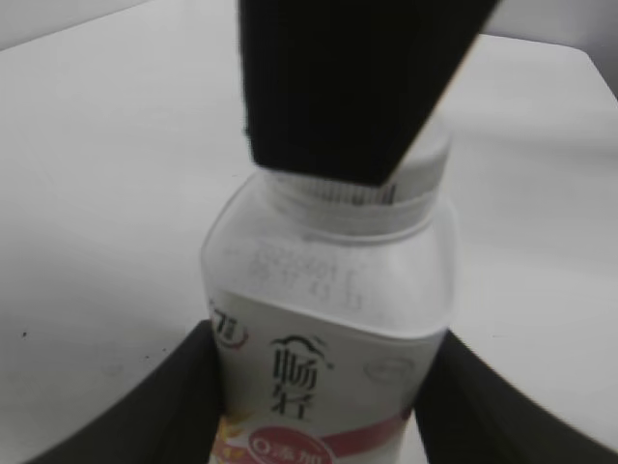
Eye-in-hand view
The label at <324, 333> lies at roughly 8.5 cm from the camera.
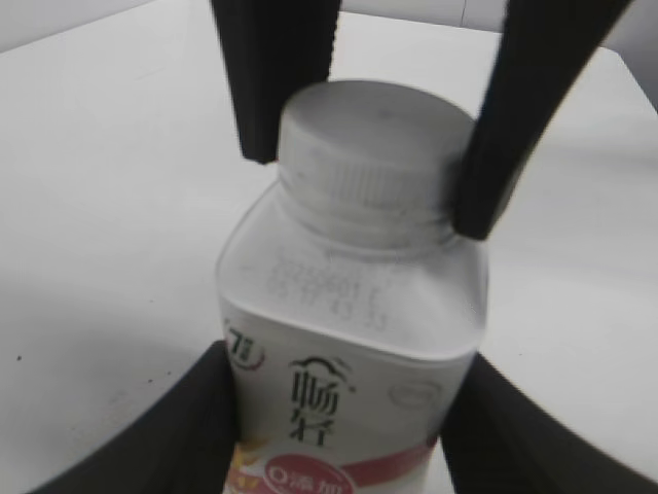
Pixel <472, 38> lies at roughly 62.6 cm from the camera.
